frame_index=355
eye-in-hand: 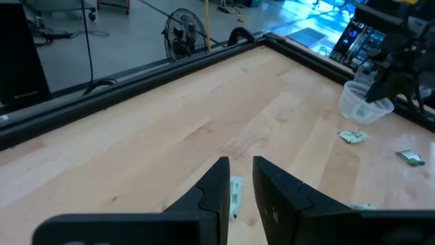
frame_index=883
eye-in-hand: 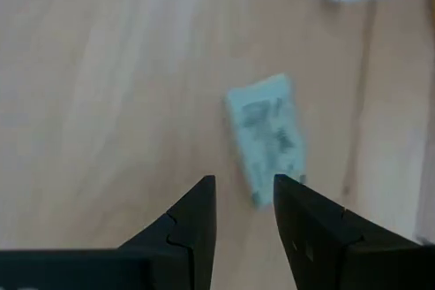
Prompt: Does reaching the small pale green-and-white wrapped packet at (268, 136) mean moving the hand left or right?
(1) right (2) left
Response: (1) right

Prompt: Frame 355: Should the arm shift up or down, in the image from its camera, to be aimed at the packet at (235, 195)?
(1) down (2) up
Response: (1) down

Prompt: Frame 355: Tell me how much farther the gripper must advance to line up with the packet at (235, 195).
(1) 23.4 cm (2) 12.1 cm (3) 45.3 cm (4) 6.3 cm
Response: (2) 12.1 cm

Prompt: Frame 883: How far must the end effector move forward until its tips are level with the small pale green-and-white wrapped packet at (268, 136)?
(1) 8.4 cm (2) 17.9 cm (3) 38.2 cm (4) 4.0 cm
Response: (4) 4.0 cm

